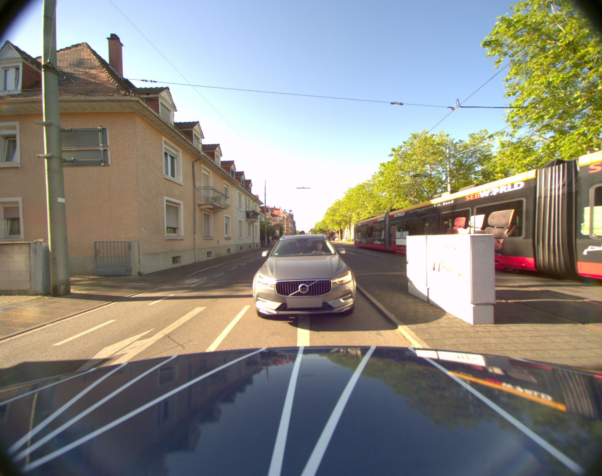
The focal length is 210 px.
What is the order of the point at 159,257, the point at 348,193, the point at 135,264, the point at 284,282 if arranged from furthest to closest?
the point at 348,193
the point at 159,257
the point at 135,264
the point at 284,282

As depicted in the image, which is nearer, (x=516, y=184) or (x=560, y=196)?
(x=560, y=196)

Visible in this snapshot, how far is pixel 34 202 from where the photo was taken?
9.21 meters

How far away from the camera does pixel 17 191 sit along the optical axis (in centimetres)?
921

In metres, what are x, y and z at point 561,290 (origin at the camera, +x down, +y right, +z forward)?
(1.32, 6.83, 5.58)

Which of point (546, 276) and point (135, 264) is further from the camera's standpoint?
point (135, 264)

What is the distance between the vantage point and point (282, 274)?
393cm

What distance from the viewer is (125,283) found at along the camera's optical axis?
8.28m

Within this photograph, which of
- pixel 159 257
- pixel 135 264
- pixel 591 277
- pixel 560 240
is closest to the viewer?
pixel 591 277

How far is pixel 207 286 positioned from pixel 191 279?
2226 millimetres

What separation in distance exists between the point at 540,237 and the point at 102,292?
13.6 metres

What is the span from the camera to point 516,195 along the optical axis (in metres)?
6.75

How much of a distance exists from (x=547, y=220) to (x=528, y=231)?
0.76 metres

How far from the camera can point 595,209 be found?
4.99 meters

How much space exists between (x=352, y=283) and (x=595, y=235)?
20.1ft

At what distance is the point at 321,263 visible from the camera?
181 inches

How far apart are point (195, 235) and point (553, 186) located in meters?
16.1

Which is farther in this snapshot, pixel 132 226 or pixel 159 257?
pixel 159 257

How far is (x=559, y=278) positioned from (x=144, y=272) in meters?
14.6

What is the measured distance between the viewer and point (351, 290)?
3.71 m

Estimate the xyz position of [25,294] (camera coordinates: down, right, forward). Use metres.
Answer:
(1.47, -7.60, 5.81)

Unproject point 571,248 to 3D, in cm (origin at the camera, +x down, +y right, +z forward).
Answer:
(22, 690, 542)

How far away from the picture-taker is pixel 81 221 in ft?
30.3
